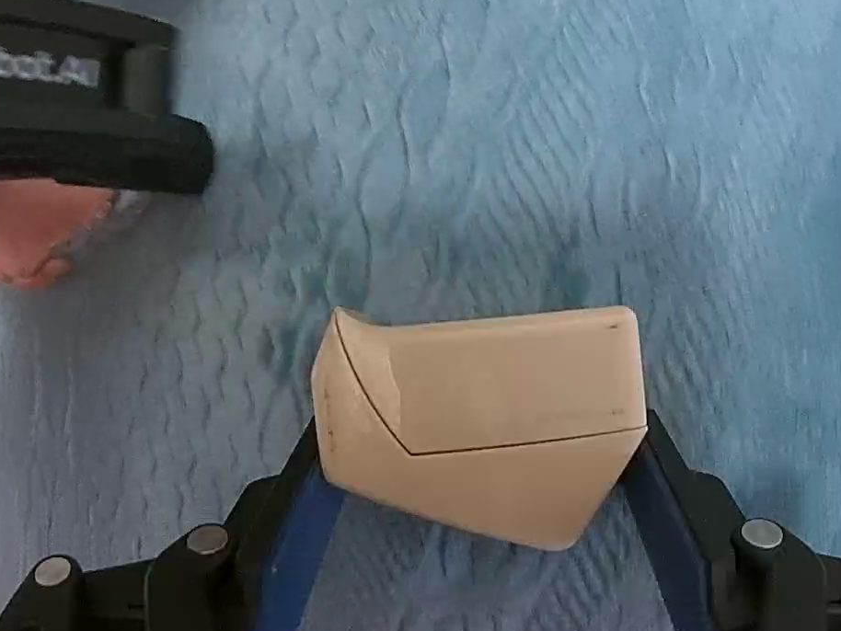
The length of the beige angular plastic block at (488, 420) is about 5.7 centimetres.
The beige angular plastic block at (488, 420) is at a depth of 9.3 centimetres.
